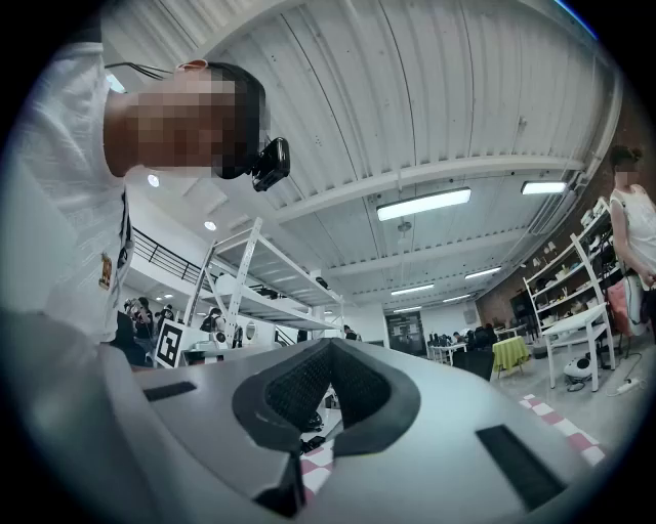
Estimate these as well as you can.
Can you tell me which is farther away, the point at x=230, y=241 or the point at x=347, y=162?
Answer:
the point at x=347, y=162
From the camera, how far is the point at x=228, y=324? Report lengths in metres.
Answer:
about 0.72 meters
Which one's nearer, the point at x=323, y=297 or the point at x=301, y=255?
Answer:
the point at x=323, y=297
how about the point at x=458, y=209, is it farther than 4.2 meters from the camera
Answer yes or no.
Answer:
no
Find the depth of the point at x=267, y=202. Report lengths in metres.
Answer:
about 2.11 meters
